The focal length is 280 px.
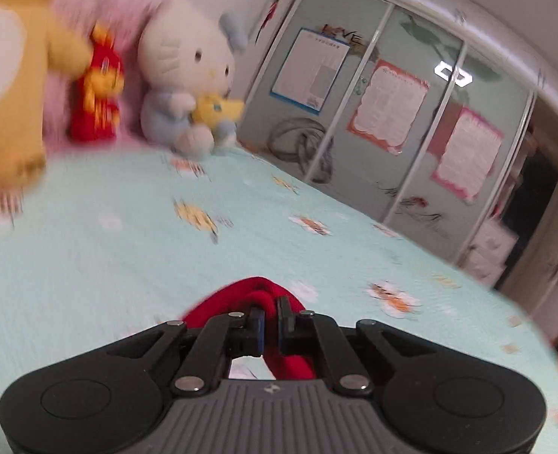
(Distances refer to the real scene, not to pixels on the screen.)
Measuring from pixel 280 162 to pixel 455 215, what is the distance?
4.761 feet

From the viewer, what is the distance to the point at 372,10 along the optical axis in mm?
1615

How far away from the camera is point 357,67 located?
1802 mm

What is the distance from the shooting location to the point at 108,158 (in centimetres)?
58.7

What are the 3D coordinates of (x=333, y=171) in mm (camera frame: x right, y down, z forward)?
(411, -416, 2075)

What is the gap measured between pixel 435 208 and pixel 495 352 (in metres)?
1.546

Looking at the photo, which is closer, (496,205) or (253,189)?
(253,189)

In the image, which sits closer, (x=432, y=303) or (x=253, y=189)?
(x=432, y=303)

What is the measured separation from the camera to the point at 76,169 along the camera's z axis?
47.3 cm

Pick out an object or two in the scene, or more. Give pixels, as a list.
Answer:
- red garment [246, 298]

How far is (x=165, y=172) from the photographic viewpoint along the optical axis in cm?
66.5

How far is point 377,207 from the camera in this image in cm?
204.4

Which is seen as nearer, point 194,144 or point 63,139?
point 63,139

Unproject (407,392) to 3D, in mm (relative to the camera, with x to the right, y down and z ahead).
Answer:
(31, 39, 54)

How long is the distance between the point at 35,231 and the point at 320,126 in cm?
200.0

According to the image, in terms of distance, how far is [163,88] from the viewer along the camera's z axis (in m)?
0.799

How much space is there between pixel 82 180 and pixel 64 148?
0.634 ft

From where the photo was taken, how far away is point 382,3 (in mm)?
1570
